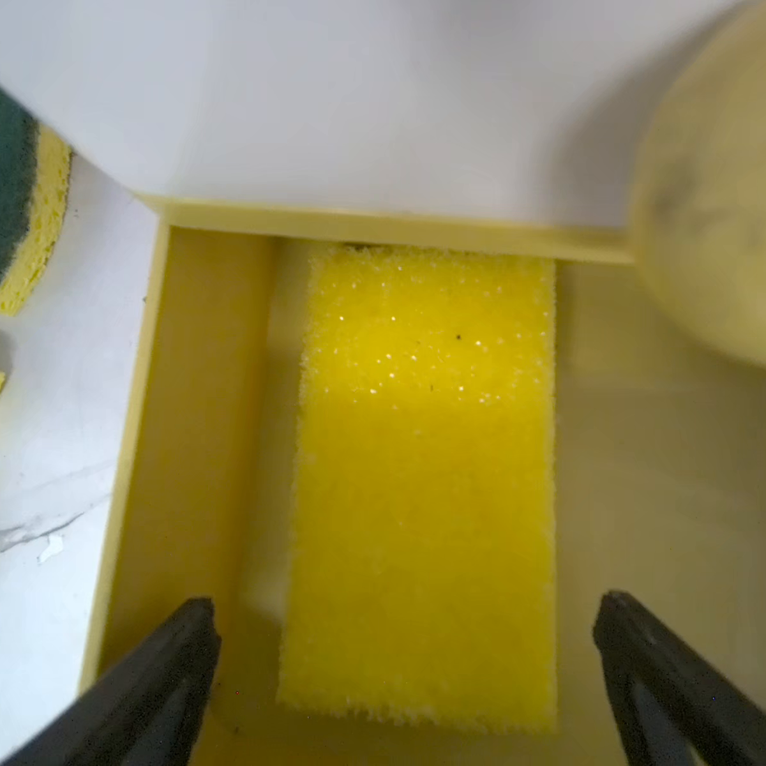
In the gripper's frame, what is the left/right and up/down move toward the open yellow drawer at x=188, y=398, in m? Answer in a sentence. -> To line the gripper up with the open yellow drawer at x=188, y=398 in its own frame, it should move 0.052 m left and 0.037 m up.
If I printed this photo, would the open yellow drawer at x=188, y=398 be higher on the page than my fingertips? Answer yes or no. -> Yes.
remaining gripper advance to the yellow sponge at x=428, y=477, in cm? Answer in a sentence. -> The forward distance from the fingertips along the gripper's pointing direction to the yellow sponge at x=428, y=477 is 2.7 cm.
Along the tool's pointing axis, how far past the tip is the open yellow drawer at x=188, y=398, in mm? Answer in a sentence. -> The fingertips would draw level with the open yellow drawer at x=188, y=398 after a forward move of 27 mm.
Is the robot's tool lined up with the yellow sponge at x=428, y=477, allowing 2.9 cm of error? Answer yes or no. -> Yes.
